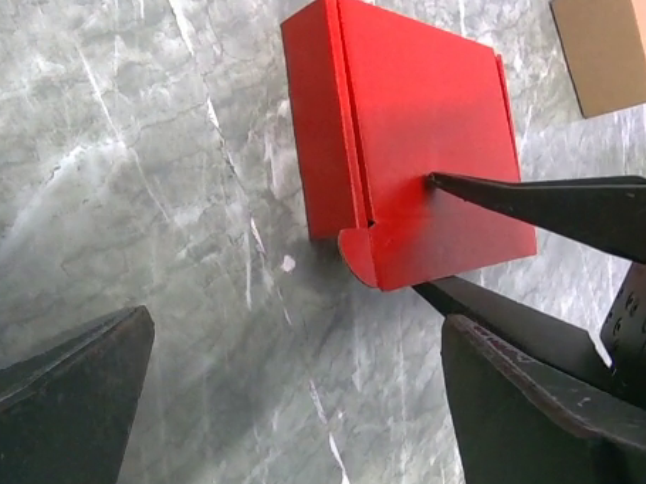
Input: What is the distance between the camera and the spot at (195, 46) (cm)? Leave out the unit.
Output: 17.7
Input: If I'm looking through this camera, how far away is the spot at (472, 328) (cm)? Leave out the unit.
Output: 12.8
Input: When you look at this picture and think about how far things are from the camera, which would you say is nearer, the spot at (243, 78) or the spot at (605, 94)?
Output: spot at (243, 78)
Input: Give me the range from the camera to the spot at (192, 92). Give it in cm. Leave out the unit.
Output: 17.4
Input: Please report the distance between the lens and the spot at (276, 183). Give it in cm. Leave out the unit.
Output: 19.6
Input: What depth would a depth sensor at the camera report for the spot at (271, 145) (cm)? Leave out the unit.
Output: 19.6
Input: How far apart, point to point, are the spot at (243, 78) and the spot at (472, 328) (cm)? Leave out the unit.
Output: 11.5
